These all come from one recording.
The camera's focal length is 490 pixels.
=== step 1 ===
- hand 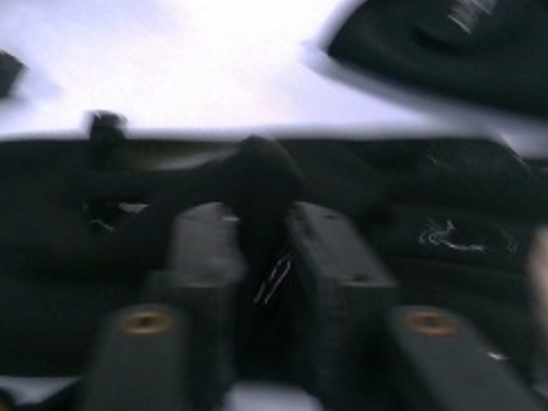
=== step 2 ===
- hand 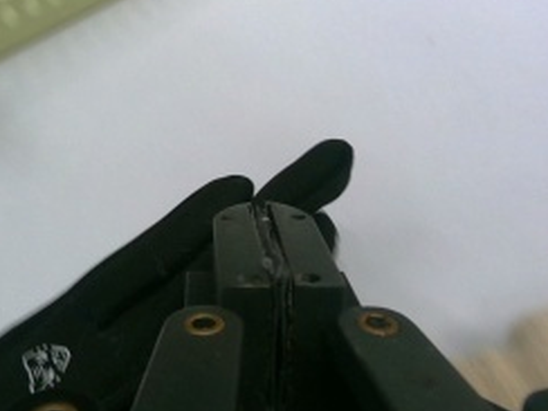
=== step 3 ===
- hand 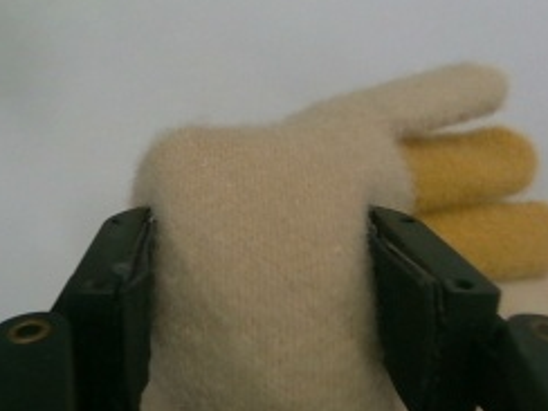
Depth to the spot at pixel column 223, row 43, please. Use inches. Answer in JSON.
{"estimate_in": 8.3}
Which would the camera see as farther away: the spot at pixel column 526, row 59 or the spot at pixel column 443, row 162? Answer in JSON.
{"estimate": "spot at pixel column 526, row 59"}
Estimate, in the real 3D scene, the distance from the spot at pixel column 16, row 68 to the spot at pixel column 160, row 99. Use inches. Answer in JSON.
{"estimate_in": 2.6}
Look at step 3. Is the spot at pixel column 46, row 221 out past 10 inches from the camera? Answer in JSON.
{"estimate": false}
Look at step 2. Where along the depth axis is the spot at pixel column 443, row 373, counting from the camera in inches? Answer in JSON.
{"estimate_in": 2.6}
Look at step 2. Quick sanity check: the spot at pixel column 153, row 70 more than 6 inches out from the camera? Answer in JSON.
{"estimate": true}
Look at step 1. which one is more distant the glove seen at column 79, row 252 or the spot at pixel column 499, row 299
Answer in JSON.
{"estimate": "glove seen at column 79, row 252"}
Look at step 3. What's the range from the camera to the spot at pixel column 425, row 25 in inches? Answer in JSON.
{"estimate_in": 8.7}
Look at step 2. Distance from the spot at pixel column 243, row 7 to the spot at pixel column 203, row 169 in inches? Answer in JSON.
{"estimate_in": 5.5}
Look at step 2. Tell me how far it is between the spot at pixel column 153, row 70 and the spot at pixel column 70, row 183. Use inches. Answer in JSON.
{"estimate_in": 3.5}
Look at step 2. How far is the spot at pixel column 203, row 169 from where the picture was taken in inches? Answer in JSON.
{"estimate_in": 9.1}
